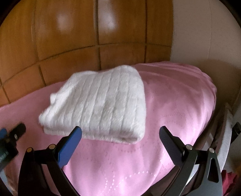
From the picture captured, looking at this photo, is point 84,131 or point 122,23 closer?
point 84,131

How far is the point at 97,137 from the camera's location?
0.508ft

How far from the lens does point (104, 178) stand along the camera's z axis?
0.118 metres

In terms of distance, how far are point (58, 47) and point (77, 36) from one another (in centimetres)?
13.4

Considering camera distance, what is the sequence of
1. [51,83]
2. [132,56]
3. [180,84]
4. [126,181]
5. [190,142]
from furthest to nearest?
[132,56] → [51,83] → [180,84] → [190,142] → [126,181]

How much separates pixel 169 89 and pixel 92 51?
1.681ft

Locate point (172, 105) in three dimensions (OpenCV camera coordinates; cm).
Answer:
(16.3, 2.2, 26.9)

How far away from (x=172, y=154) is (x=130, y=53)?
0.760 m

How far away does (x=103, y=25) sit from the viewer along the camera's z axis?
477mm

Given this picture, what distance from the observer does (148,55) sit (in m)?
0.807

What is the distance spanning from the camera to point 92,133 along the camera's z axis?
0.146m

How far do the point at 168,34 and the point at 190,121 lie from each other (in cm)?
97.3

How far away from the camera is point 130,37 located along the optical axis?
618mm

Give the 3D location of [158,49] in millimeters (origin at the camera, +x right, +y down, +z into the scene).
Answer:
(379, -490, 813)

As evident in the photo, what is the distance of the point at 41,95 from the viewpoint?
37.5 centimetres

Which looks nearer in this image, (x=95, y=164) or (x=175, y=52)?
(x=95, y=164)

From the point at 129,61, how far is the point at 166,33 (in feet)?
1.802

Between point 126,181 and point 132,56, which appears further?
point 132,56

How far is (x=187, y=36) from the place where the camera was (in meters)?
0.642

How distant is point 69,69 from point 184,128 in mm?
665

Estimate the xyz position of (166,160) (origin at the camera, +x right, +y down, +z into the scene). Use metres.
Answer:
(0.094, 0.126, 0.145)

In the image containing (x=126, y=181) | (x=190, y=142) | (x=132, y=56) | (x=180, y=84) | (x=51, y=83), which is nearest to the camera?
(x=126, y=181)

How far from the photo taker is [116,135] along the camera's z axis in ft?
0.464
